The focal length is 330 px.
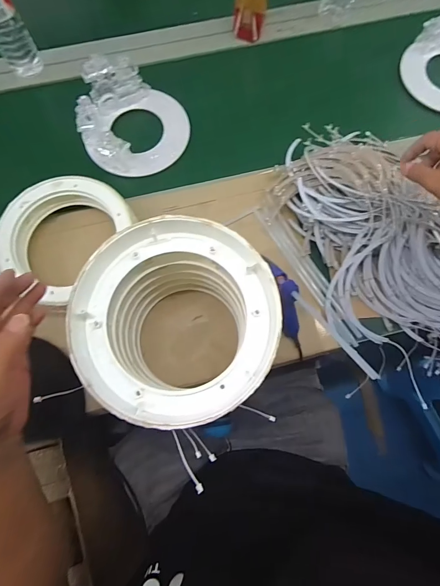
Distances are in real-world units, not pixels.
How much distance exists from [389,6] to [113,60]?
22.04 inches

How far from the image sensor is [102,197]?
50.6cm

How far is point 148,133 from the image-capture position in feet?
2.005

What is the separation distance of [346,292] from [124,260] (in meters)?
0.339

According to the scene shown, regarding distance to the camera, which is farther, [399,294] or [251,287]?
[399,294]

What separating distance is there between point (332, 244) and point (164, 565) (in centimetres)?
47.3

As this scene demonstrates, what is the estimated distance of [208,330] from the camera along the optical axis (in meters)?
0.523

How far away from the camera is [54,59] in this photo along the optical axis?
0.675 m

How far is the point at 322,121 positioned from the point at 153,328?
63.2 cm

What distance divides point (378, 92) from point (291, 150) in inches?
13.01

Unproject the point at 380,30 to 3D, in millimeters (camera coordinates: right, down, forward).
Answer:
(327, -534, 665)

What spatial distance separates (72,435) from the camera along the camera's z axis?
59.8 cm

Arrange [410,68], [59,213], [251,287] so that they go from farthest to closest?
1. [410,68]
2. [59,213]
3. [251,287]

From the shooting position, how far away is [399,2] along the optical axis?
2.140 ft

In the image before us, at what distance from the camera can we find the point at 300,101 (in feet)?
2.477

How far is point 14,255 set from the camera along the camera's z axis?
49.4 cm

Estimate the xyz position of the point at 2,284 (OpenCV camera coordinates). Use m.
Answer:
(-0.194, -0.008, 0.292)

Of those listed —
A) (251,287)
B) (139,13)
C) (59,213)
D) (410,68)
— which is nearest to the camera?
(251,287)

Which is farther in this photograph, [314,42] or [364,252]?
[314,42]

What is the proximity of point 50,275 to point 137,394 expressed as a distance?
0.330 m

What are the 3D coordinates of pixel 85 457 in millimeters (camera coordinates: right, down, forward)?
(-249, 306, 605)

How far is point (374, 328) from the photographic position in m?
0.520
